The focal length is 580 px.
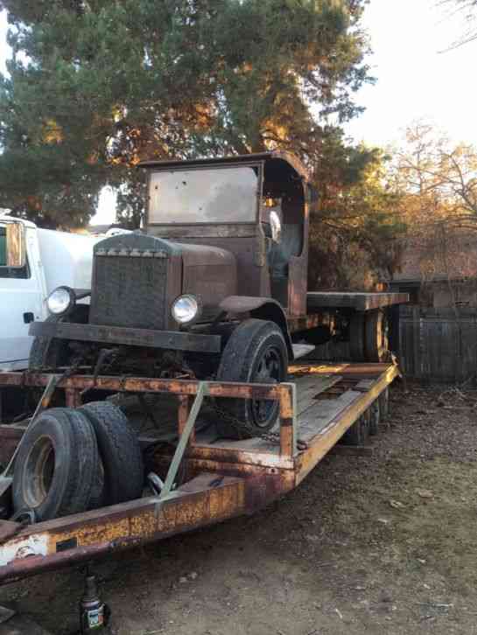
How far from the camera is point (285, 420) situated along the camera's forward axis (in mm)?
3410

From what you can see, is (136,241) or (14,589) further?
(136,241)

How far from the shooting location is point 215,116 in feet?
39.0

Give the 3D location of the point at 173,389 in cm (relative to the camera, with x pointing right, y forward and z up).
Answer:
(-41, 368, -46)

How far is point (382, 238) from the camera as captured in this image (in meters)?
12.6

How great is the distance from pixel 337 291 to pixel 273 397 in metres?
5.88

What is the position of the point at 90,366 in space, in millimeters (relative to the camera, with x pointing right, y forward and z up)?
(-1155, 4543, -386)

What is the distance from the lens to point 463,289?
11602 millimetres

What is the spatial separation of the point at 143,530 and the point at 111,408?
83 cm

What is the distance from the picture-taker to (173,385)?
3.68 m

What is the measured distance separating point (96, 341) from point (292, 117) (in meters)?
8.88

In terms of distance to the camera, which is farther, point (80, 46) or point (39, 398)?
point (80, 46)

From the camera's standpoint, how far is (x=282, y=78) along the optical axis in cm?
1144

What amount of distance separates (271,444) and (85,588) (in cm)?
137

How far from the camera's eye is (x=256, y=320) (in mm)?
4422

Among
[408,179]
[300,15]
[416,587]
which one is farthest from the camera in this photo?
[408,179]

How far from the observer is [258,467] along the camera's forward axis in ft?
11.5

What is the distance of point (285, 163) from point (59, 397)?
10.3ft

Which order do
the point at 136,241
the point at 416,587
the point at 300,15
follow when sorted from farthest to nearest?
the point at 300,15 → the point at 136,241 → the point at 416,587

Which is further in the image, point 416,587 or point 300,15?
point 300,15

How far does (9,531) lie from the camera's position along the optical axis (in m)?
2.71

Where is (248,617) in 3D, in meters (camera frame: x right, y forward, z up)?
(0.05, 3.22, -1.66)

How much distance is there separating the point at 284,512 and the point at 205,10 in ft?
34.3
